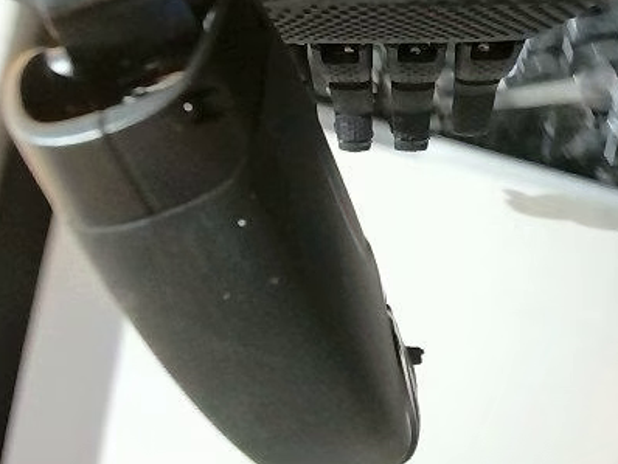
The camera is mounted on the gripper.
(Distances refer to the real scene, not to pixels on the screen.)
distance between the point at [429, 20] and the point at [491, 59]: 2.1 in
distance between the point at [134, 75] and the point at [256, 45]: 0.5 in
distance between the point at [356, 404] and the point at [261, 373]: 0.7 in
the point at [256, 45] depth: 2.1 in
